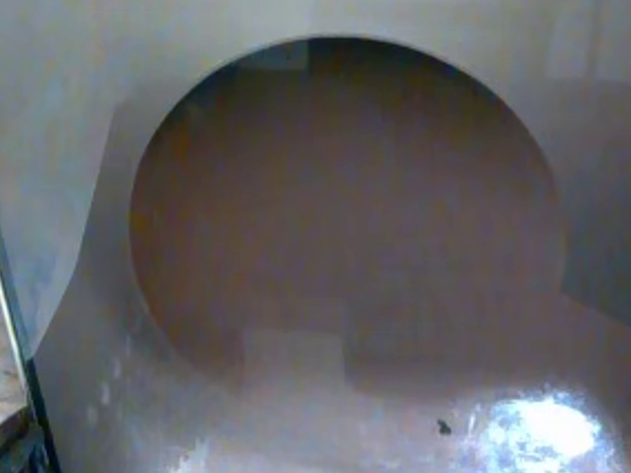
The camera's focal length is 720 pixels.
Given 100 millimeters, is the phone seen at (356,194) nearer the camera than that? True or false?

True

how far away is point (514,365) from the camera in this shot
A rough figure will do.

82 millimeters

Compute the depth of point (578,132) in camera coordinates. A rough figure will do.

69 millimeters

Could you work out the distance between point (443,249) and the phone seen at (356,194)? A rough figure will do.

11 millimeters

